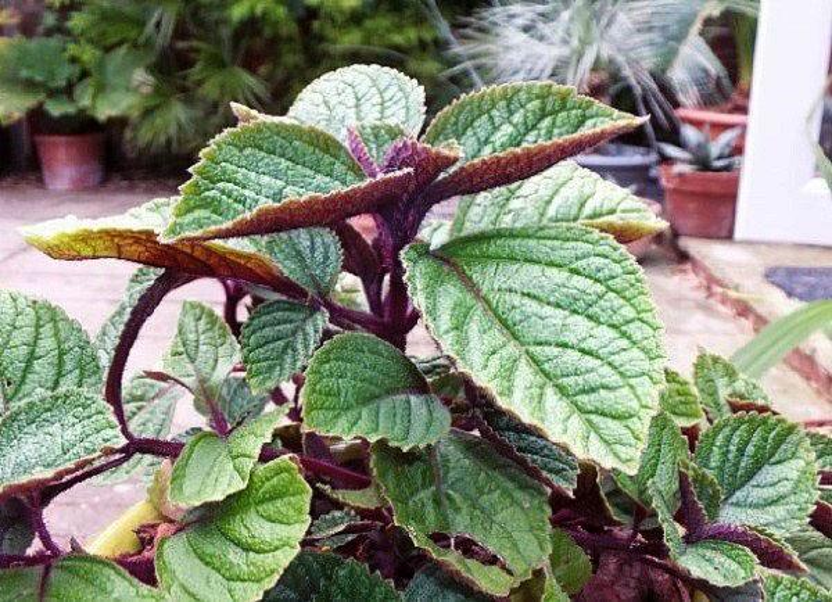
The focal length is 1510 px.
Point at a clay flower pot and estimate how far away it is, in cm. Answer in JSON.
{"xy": [700, 201], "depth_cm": 369.2}
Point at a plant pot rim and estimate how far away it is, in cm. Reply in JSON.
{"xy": [712, 115], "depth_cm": 407.5}
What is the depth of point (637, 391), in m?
1.168
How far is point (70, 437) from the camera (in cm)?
117.9
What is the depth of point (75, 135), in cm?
498.6
